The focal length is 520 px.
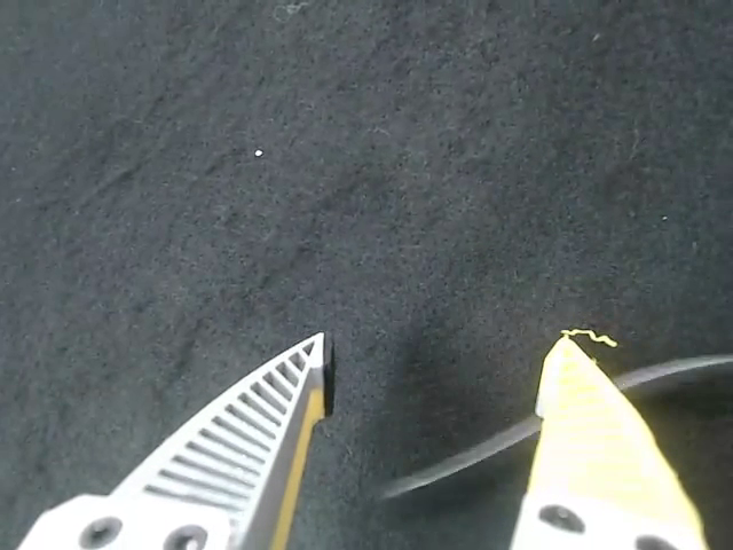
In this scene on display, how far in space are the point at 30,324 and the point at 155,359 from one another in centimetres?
4.8

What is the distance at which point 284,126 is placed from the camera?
0.16 m

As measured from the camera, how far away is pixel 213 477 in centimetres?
8.4

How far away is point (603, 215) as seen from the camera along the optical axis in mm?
140

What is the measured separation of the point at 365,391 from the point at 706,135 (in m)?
0.11

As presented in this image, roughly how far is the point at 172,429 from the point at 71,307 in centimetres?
5.3

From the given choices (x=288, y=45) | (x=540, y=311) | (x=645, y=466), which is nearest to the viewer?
(x=645, y=466)

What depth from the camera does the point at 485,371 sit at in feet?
0.46

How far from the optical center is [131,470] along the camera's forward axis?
0.516 feet

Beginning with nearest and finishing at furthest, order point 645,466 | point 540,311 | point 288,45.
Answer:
point 645,466, point 540,311, point 288,45

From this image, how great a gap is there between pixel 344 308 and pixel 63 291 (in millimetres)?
95

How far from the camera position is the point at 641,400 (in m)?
0.13

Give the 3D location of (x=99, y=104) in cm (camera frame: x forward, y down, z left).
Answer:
(18.1, -5.7, 8.9)

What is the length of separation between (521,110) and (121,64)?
135mm

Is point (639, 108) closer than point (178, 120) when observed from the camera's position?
Yes

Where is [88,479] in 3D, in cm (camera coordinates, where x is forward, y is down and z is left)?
(15.9, 6.4, 8.1)

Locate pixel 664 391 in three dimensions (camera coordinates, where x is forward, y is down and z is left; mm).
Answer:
(130, 30, -77)

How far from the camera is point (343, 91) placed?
16.2cm

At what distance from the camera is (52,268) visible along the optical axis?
0.571 ft

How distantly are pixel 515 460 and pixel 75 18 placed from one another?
0.682ft

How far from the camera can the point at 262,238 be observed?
0.16 metres

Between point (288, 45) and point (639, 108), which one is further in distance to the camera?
point (288, 45)

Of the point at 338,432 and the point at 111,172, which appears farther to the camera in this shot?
the point at 111,172
